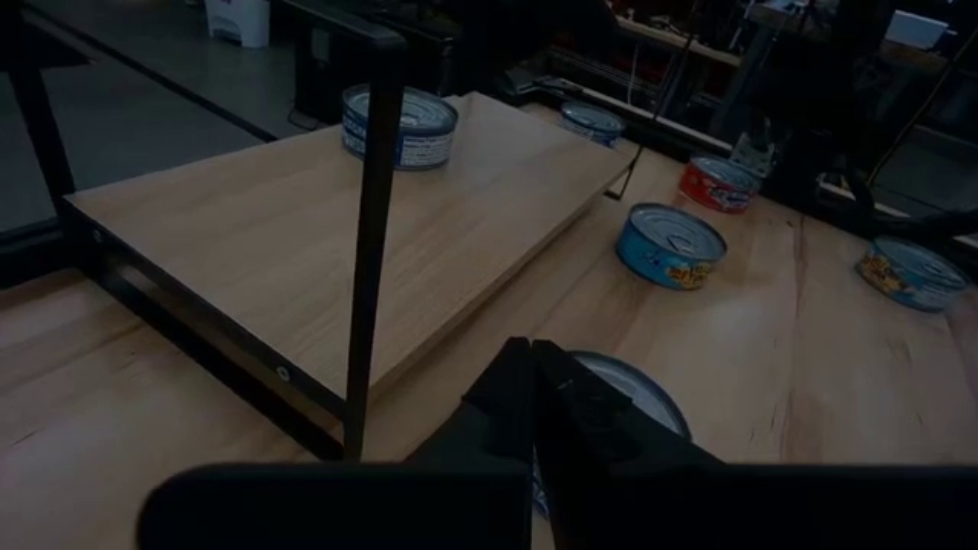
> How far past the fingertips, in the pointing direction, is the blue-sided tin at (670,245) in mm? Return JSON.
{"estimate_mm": 283}
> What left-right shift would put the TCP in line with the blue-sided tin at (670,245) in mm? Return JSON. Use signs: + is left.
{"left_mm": -130}
